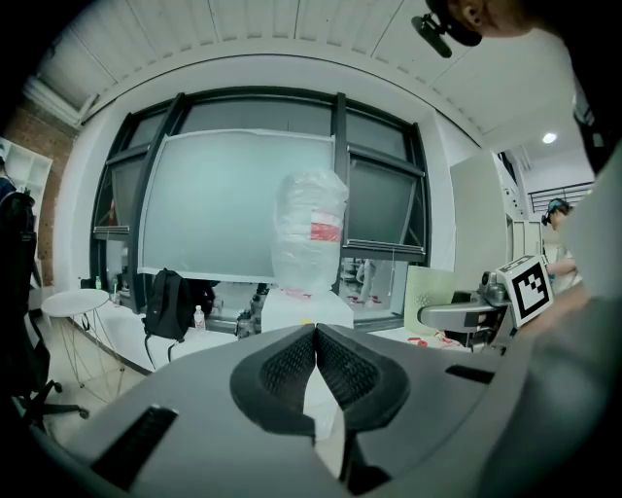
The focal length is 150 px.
Checking point <252, 335> against point <301, 154>, the farther from the camera turns out to be point <301, 154>.
The actual distance between point <252, 335> and point <301, 154> is close to 137 centimetres.
Depth comparison of point <408, 139> and point <264, 194>: the farther is point <408, 139>.
Out of point <323, 114> and point <178, 231>, closest to the camera is point <178, 231>.
From where the picture was taken, point <298, 127> is about 110 centimetres away.
In the real scene, point <264, 194> and point <323, 114> are separated by 104 centimetres, point to point.
